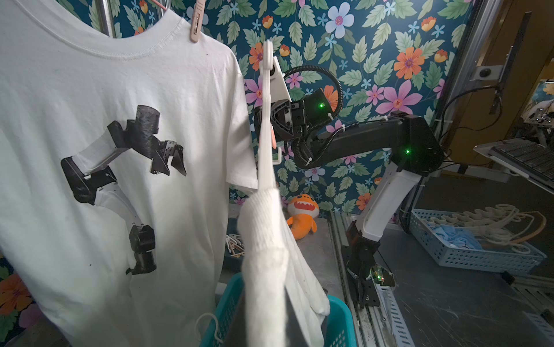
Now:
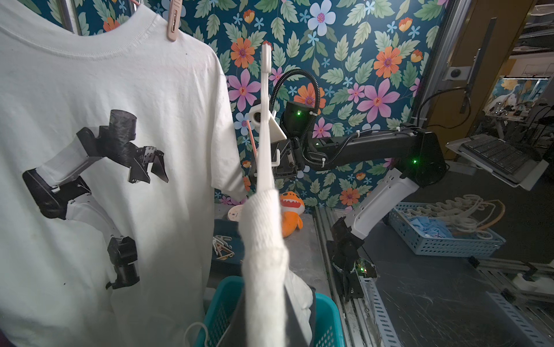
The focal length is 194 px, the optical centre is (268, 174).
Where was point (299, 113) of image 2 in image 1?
moved
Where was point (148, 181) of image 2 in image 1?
[168, 174]
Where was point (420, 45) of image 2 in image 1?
[444, 44]
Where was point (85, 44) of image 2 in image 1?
[118, 45]
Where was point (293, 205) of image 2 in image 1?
[307, 208]
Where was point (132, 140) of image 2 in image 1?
[155, 134]
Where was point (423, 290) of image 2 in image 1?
[447, 303]
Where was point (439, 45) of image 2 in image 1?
[466, 44]
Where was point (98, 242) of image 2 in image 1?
[121, 229]
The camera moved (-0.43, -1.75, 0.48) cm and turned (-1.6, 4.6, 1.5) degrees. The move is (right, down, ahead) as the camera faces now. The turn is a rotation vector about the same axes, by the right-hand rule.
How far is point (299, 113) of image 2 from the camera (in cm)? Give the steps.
Match in image 1: it moved, so can't triangulate
Estimated depth ≈ 40.1 cm
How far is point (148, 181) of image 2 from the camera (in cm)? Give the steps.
Match in image 1: (168, 174)
Lens distortion: small
With the camera's turn undone = (168, 174) rotated by (1.6, -4.6, -1.5) degrees = (147, 171)
Shift in y = 171 - 181 = -10 px
Pixels from centre = 171 - 174 = -3 px
Depth = (focal length · move down - pixels from centre · move ahead) / shift = (194 · (-1.75) - (-3) · 0.48) / (-10) = (-339.5 - (-1.44)) / (-10) = -338.06 / (-10) = 33.8 cm
